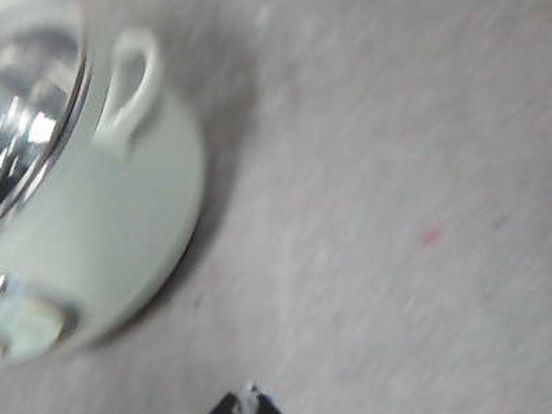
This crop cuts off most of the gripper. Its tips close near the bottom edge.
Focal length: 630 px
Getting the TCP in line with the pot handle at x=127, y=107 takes 6.6 centimeters to the left and 4.0 centimeters up.
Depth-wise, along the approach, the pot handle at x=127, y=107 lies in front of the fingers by 23.6 centimeters.
